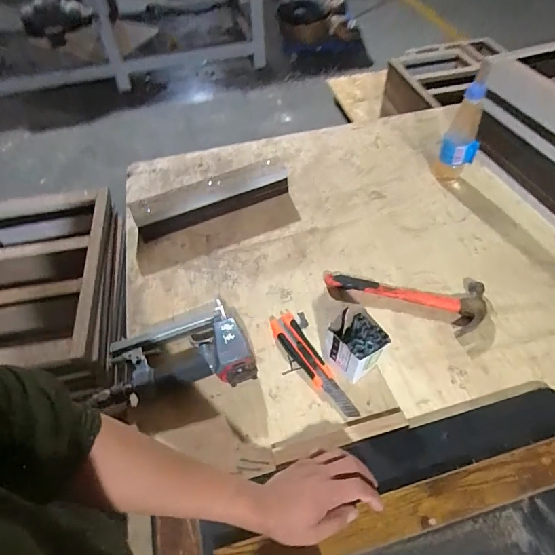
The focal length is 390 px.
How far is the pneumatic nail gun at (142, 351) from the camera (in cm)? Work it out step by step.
Edges: (89, 401), (248, 340)
True size across the line of sight ≈ 24.6 cm
Apparent size = √((248 − 89)² + (401 − 340)²) = 170 px
Distance = focal length × true size / apparent size = 390 × 24.6 / 170 = 56.4 cm
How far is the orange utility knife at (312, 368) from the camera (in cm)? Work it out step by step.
Edges: (277, 317), (347, 418)
True size across the line of sight ≈ 17.8 cm
Apparent size = √((347 − 277)² + (418 − 317)²) = 123 px
Distance = focal length × true size / apparent size = 390 × 17.8 / 123 = 56.4 cm
